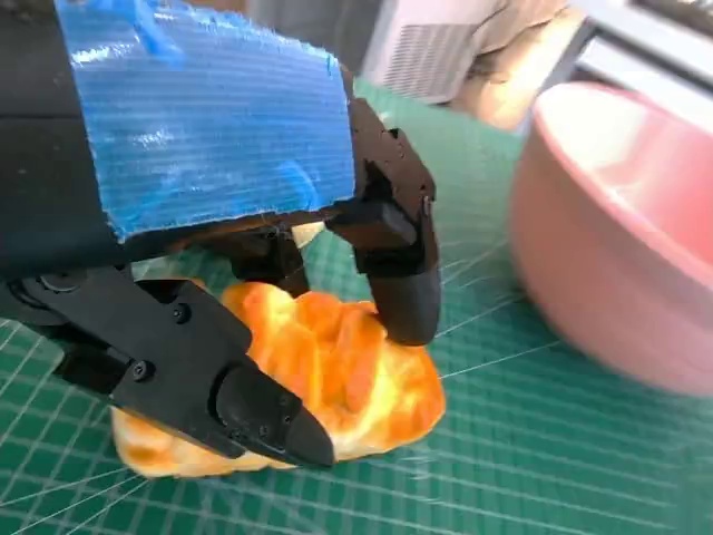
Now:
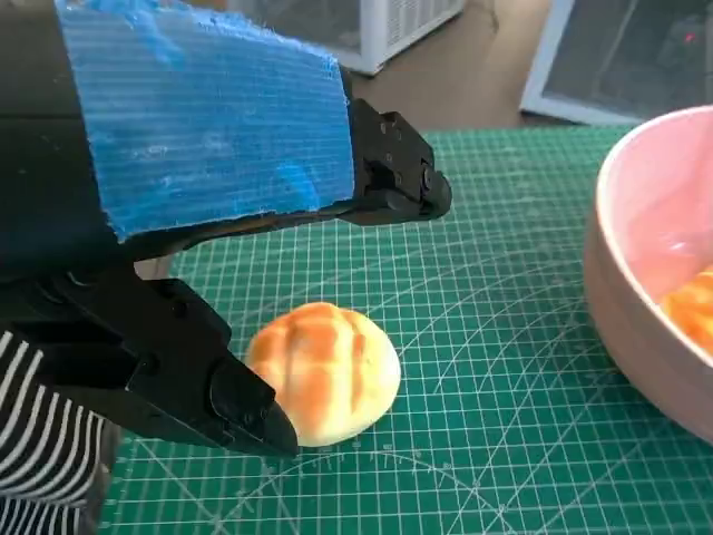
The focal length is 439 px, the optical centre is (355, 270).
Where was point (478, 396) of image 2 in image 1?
hidden
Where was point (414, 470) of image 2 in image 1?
hidden
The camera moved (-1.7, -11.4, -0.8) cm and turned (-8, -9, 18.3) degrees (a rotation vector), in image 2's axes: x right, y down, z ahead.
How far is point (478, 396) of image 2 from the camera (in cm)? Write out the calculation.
Match in image 1: hidden, so can't triangulate
Estimated depth ≈ 24.1 cm
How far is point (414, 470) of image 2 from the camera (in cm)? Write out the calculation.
Match in image 1: hidden, so can't triangulate
Estimated depth ≈ 21.9 cm
